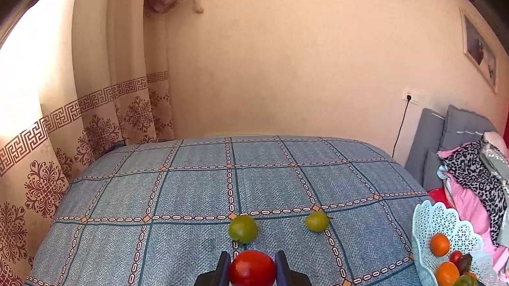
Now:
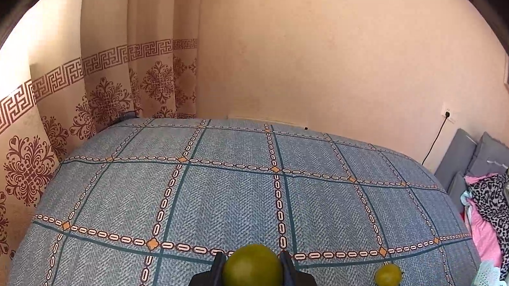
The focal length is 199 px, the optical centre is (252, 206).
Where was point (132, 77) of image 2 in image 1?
[117, 113]
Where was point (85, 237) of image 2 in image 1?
[99, 223]
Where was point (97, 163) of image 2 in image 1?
[102, 179]
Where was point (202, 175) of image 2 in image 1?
[177, 176]
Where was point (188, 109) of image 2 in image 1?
[167, 135]
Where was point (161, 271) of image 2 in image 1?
[151, 232]
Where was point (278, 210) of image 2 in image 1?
[229, 189]
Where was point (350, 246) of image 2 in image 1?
[285, 206]
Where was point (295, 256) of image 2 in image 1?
[240, 215]
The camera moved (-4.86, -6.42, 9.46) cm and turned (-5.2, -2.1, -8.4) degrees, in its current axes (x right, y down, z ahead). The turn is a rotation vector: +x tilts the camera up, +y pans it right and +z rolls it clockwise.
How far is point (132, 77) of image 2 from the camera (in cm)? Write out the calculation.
Match in image 1: (117, 113)
Lens distortion: too large to triangulate
Depth ≈ 38.4 cm
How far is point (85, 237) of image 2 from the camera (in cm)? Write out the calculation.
Match in image 1: (99, 223)
Lens distortion: too large to triangulate
Depth ≈ 15.8 cm
